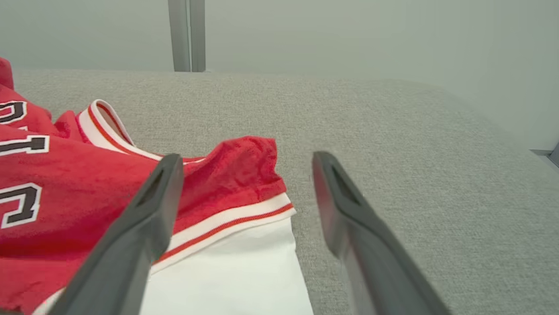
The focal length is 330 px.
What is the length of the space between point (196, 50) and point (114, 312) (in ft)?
2.346

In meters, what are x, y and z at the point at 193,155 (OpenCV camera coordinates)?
(-0.074, -0.001, 0.275)

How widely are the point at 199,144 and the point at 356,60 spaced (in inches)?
22.05

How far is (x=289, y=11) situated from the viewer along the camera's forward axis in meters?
0.672

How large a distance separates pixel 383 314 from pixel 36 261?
18.7 centimetres

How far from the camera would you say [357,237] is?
79 mm

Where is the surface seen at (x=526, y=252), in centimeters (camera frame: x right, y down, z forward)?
(17.4, 6.7, 25.5)

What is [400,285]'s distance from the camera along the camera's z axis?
0.223 feet

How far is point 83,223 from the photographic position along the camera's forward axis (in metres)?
0.176

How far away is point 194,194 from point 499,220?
234 mm

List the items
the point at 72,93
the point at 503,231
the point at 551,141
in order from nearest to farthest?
the point at 503,231 < the point at 72,93 < the point at 551,141

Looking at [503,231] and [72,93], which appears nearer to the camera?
[503,231]

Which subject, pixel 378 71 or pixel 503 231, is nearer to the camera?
pixel 503 231

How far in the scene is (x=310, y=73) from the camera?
75.9 cm

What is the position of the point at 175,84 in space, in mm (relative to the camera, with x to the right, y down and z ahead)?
(-129, -91, 393)

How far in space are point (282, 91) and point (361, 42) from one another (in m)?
0.397

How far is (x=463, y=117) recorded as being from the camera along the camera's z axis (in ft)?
1.373

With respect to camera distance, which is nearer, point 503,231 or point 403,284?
point 403,284

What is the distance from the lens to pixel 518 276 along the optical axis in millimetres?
236

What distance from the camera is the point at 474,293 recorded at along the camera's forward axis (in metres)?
0.220

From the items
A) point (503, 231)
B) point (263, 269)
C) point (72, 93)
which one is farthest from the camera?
point (72, 93)

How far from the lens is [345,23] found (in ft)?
2.282

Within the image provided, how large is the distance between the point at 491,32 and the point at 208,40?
0.606m
